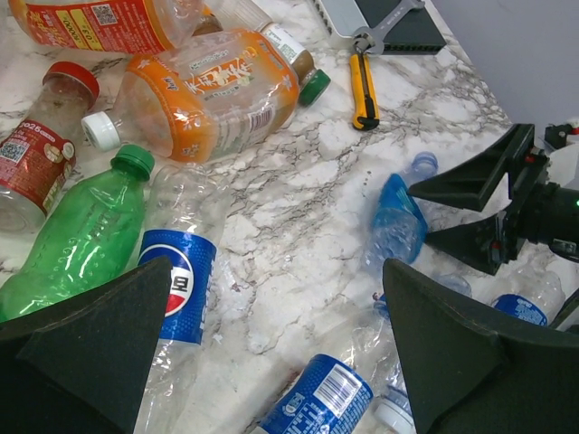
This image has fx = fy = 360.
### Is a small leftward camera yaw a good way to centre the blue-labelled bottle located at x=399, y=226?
No

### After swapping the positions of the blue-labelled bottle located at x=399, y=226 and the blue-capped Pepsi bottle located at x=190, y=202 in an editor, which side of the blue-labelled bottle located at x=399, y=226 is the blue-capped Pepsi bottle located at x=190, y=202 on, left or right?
Right

